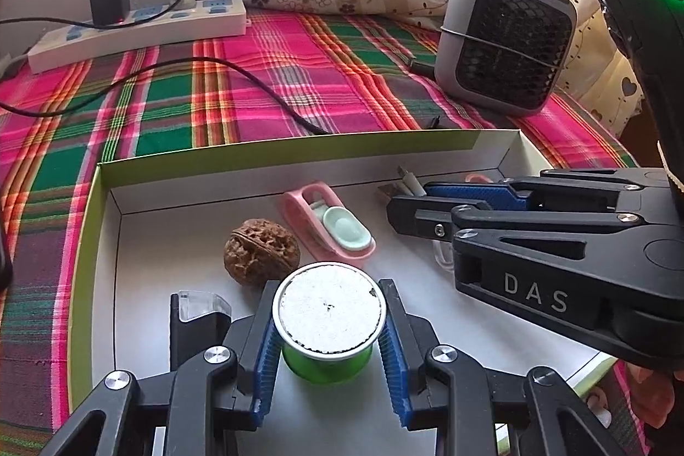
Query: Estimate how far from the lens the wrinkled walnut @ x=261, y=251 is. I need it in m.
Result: Around 0.123 m.
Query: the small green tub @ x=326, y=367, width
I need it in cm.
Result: 3.2 cm, roughly.
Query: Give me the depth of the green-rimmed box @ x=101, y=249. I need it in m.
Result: That's 0.117 m.
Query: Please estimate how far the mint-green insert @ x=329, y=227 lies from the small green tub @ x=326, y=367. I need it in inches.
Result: Roughly 2.3 in in a straight line.
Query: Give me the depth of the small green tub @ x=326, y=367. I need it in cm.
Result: Roughly 9.6 cm from the viewpoint.
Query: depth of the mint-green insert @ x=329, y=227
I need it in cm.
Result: The camera is 13.6 cm from the mint-green insert @ x=329, y=227.
